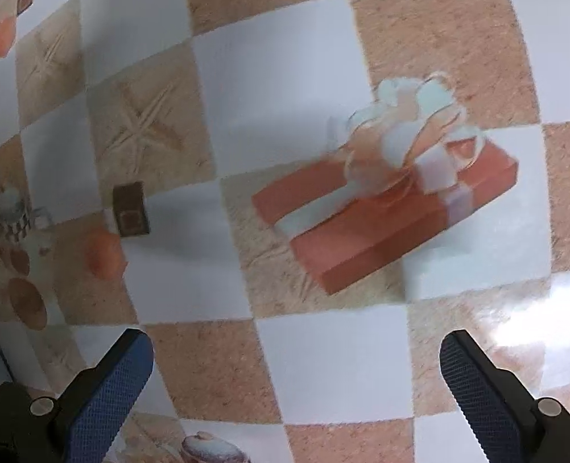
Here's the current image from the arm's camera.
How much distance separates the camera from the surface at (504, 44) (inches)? 3.8
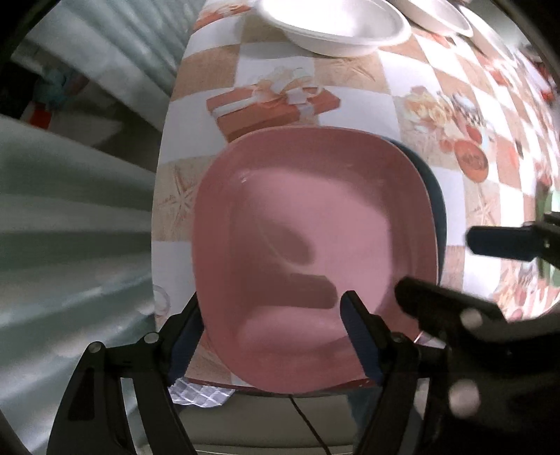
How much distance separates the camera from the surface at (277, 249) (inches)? 5.1
